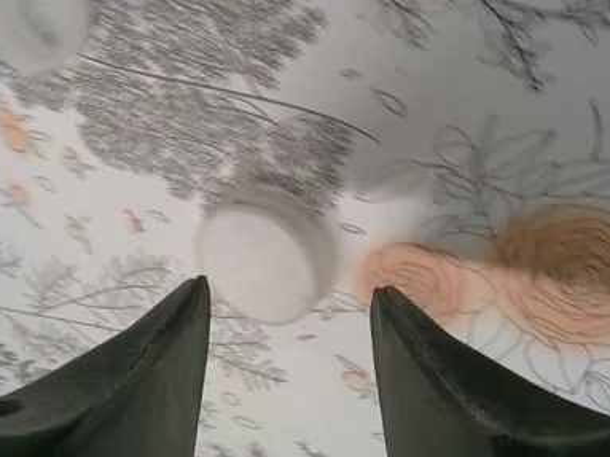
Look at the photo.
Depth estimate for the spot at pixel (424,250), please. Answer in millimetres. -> About 160 millimetres.
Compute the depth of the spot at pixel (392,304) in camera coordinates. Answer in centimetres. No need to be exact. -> I'd say 12 centimetres.
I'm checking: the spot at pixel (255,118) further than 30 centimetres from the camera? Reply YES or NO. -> NO
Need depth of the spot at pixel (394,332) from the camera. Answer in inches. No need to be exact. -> It's about 5 inches away.
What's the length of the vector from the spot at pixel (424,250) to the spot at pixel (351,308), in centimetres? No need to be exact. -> Roughly 3 centimetres.
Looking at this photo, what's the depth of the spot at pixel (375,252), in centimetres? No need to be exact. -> That's 17 centimetres.
